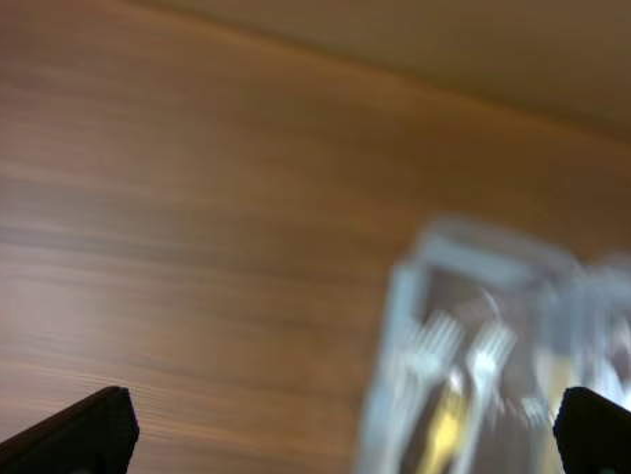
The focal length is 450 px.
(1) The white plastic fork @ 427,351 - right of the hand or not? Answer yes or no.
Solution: yes
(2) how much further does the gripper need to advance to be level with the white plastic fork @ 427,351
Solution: 25.1 centimetres
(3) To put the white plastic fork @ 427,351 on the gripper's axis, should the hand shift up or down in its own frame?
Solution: down
